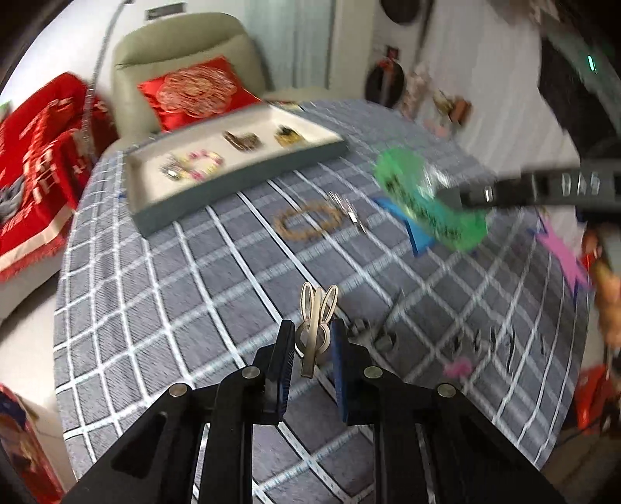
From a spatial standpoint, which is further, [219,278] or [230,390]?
[219,278]

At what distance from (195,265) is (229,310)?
0.07 meters

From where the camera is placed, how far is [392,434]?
47mm

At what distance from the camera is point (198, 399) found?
63 mm

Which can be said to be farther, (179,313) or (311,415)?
(179,313)

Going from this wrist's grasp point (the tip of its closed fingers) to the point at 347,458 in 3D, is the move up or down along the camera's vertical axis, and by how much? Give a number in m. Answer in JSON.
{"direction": "down", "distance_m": 0.107}

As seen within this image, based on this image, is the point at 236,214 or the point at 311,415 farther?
the point at 236,214

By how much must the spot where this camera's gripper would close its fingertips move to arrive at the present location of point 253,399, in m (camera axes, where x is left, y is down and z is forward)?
(0.019, 0.008, -0.064)

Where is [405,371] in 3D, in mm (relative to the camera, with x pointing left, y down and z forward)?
(-78, 90, 177)

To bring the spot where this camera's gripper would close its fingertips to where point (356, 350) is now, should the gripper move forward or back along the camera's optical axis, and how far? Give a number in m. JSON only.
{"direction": "back", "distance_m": 0.040}

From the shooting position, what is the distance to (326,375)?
0.17m

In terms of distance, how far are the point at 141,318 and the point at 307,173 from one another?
30.1cm

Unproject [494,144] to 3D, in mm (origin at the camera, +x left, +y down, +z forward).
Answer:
(-1439, -955, 1312)

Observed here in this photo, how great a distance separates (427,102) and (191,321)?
7.575 ft

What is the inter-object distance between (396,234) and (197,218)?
0.25 m

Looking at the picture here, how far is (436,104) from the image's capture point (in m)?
1.51

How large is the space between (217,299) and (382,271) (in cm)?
16.7

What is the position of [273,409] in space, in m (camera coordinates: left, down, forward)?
(0.012, 0.044, 0.062)

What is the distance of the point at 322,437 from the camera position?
0.14m

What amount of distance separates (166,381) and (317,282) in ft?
0.55

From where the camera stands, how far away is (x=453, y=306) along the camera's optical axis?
0.720ft

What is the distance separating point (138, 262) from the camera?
22.9 cm

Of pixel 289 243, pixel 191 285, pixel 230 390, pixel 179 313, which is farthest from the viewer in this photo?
pixel 289 243

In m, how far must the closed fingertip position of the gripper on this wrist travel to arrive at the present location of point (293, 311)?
0.08

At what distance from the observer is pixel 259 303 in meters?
0.21

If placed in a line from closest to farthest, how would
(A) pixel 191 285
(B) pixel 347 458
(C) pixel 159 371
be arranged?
(B) pixel 347 458, (C) pixel 159 371, (A) pixel 191 285

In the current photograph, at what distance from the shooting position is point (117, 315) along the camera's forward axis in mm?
184
